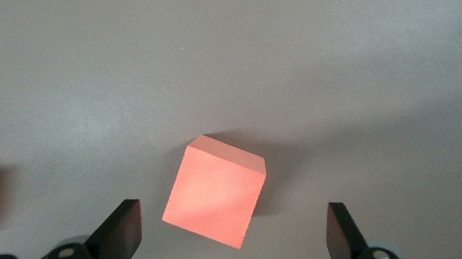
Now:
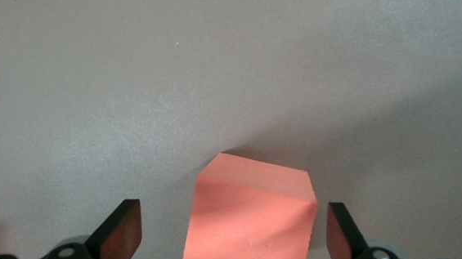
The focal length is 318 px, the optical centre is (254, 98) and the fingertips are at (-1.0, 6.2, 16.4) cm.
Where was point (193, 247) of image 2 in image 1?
[176, 197]
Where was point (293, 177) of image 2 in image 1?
[253, 159]
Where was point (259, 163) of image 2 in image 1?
[229, 146]
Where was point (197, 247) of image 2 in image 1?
[179, 196]
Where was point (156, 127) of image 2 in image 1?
[155, 108]
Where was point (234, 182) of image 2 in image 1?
[212, 155]
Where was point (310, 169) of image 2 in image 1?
[266, 156]
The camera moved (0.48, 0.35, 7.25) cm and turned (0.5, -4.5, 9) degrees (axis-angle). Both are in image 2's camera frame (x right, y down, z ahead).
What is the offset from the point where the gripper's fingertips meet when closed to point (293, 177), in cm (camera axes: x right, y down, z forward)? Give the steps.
Match in image 1: (253, 159)
Lens distortion: small, but the point shifts too little to triangulate reliably
Depth by eye ≈ 19.4 cm
Right of the camera = (x − centre x) × depth / focal length = (293 − 254) × 19.4 / 318 = 2.4 cm
Down from the camera = (y − centre y) × depth / focal length = (177 − 98) × 19.4 / 318 = 4.8 cm
From the fingertips = (right, down, depth) − fingertips = (2.4, 4.8, 19.4) − (-1.0, 6.2, 16.4) = (3.4, -1.4, 3.0) cm
Between the fingers? no
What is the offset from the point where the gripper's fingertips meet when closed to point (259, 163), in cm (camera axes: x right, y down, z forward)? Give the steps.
Match in image 1: (229, 146)
Lens distortion: small
Without the rotation = (229, 146) rotated by (-0.5, 4.5, -9) degrees = (262, 150)
Parallax in y = 150 − 163 = -13 px
Pixels from centre = 150 − 98 = 52 px
Depth = (focal length × move down − pixels from centre × move ahead) / parallax = (318 × 0.35 − 52 × 7.25) / (-13) = (111.3 − 377) / (-13) = -265.7 / (-13) = 20.4 cm
Right of the camera = (x − centre x) × depth / focal length = (259 − 254) × 20.4 / 318 = 0.3 cm
Down from the camera = (y − centre y) × depth / focal length = (163 − 98) × 20.4 / 318 = 4.2 cm
From the fingertips = (right, down, depth) − fingertips = (0.3, 4.2, 20.4) − (-1.0, 6.2, 16.4) = (1.3, -2.0, 4.0) cm
Between the fingers? no
